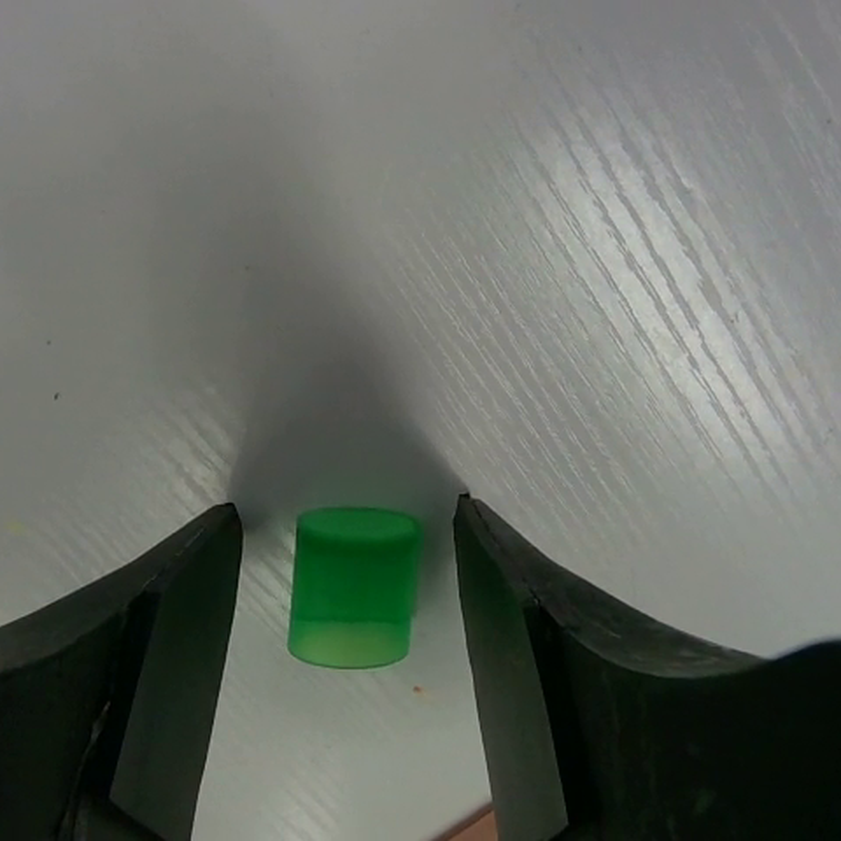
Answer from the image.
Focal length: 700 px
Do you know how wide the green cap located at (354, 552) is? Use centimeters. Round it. 3
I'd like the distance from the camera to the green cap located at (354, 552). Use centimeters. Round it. 14
